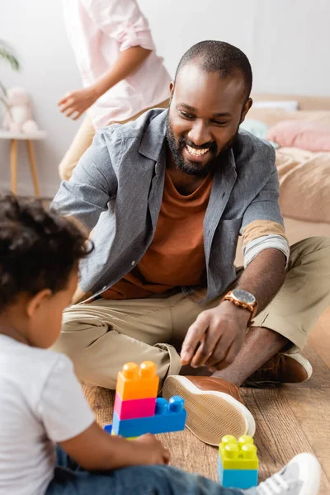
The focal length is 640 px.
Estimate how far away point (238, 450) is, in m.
1.115
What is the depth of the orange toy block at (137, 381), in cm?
104.7
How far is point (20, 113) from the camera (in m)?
4.086
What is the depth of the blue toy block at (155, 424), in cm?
109.7
